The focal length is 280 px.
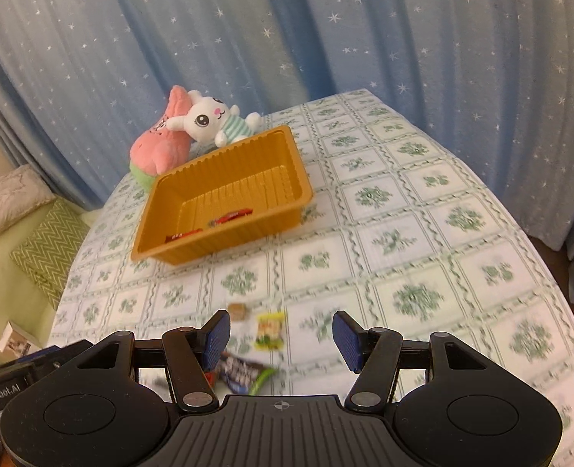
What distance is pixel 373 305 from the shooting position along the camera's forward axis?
28.2 centimetres

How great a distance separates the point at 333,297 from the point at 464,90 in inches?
30.02

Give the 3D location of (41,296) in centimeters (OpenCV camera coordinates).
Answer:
(-119.3, 28.9, 98.7)

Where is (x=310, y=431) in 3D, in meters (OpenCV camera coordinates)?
(0.005, 0.038, 0.046)

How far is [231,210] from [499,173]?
36.22 inches

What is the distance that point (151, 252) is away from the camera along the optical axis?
1.185 ft

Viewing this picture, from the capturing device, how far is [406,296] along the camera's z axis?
276 millimetres

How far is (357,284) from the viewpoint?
30.6 cm

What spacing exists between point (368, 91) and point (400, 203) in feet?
1.757

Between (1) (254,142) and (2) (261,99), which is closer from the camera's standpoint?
(1) (254,142)

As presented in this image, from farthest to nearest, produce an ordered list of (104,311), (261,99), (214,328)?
(261,99) → (104,311) → (214,328)

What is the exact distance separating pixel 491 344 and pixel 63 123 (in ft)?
5.128

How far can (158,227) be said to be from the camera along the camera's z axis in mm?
445

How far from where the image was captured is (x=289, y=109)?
0.733 meters

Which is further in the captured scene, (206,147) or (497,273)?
(206,147)

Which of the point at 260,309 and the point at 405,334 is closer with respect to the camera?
the point at 405,334

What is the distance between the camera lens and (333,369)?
248 mm

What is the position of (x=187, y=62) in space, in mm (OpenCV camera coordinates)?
(-300, -528, 731)

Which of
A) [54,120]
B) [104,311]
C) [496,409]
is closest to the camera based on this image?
[496,409]

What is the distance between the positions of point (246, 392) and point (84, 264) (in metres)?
0.514

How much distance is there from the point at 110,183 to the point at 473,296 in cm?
146.2

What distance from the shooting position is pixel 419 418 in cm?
4.6

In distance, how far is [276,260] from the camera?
36.8cm
